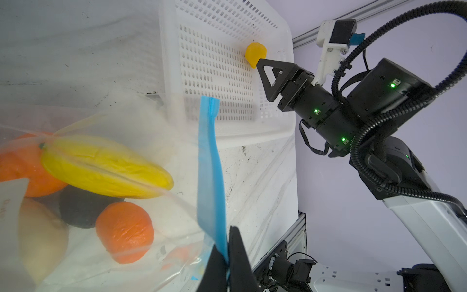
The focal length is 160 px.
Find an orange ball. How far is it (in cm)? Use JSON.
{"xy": [124, 224], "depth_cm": 18.9}
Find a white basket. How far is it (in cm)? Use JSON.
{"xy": [210, 29], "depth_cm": 36.2}
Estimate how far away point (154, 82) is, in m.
0.28
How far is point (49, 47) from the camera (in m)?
0.19
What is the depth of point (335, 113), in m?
0.25
